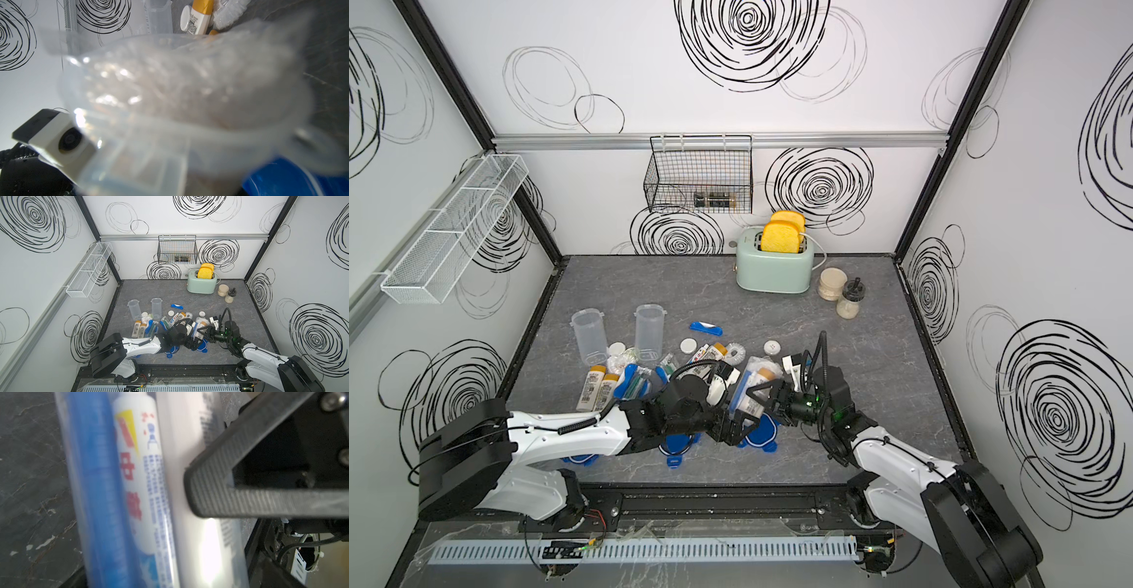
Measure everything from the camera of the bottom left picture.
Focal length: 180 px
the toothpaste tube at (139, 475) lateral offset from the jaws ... 0.5 inches left.
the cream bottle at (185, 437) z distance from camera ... 2.5 inches.
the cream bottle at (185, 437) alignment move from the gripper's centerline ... 0.1 inches right, 2.7 inches up.
